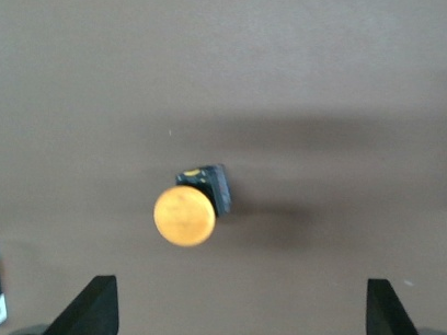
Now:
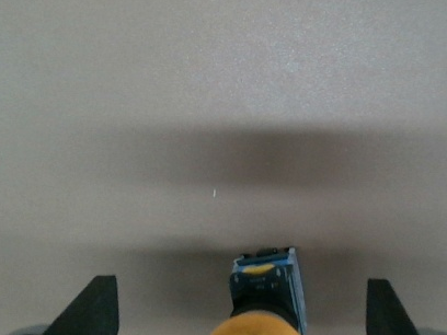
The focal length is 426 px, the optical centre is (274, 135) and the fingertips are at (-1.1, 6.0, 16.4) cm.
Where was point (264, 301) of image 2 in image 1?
[193, 187]
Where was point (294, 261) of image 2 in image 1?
[220, 171]
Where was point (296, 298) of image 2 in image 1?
[216, 189]
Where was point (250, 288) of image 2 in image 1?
[188, 184]
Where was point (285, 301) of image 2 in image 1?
[207, 189]
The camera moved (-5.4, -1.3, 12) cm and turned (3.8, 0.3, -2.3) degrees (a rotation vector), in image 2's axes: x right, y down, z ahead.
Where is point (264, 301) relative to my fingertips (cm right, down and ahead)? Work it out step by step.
Same point in image 1: (193, 187)
Lens distortion: small
Without the rotation = (193, 187) rotated by (-3.8, -0.3, 2.3) degrees = (187, 213)
Shift in y = 213 - 301 = -88 px
Pixels from centre = 213 - 135 = 78 px
Depth = (focal length · move down - pixels from centre · move ahead) / shift = (426 · (-1.3) - 78 · 12) / (-88) = (-553.8 - 936) / (-88) = -1489.8 / (-88) = 16.9 cm
Right of the camera = (x - centre x) · depth / focal length = (264 - 274) · 16.9 / 426 = -0.4 cm
Down from the camera = (y - centre y) · depth / focal length = (301 - 135) · 16.9 / 426 = 6.6 cm
From the fingertips = (right, down, depth) - fingertips = (-0.4, 6.6, 16.9) - (-1.1, 6.0, 16.4) = (0.7, 0.6, 0.5) cm
Would the fingertips close on that exact spot? yes
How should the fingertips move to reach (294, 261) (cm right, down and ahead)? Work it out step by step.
Same point in image 1: (220, 171)
Lens distortion: small
Without the rotation = (220, 171) rotated by (-3.8, -0.3, 2.3) degrees = (215, 197)
Shift in x = 215 - 294 = -79 px
Pixels from centre = 215 - 274 = -59 px
Depth = (focal length · move right - pixels from centre · move ahead) / shift = (426 · (-5.4) - (-59) · 12) / (-79) = (-2300.4 - (-708)) / (-79) = -1592.4 / (-79) = 20.2 cm
Right of the camera = (x - centre x) · depth / focal length = (294 - 274) · 20.2 / 426 = 0.9 cm
Down from the camera = (y - centre y) · depth / focal length = (261 - 135) · 20.2 / 426 = 6.0 cm
From the fingertips = (right, down, depth) - fingertips = (0.9, 6.0, 20.2) - (-1.1, 6.0, 16.4) = (2.0, 0.0, 3.8) cm
Would the fingertips close on that exact spot? no
